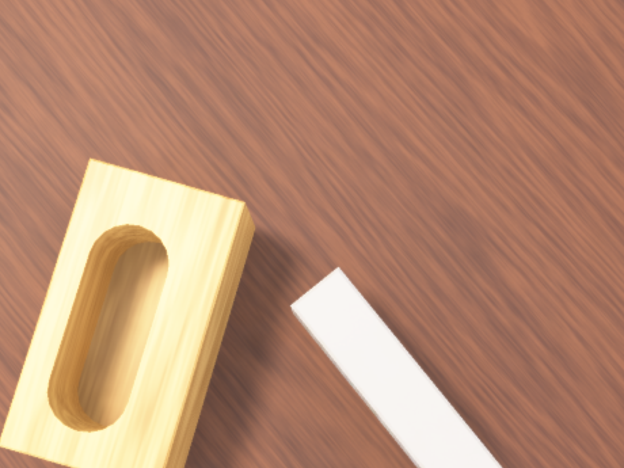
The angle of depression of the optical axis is 82 deg.
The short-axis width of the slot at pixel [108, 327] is 0.02 m.
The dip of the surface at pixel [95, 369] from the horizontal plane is 0 deg.
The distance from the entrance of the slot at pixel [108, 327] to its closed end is 0.03 m.
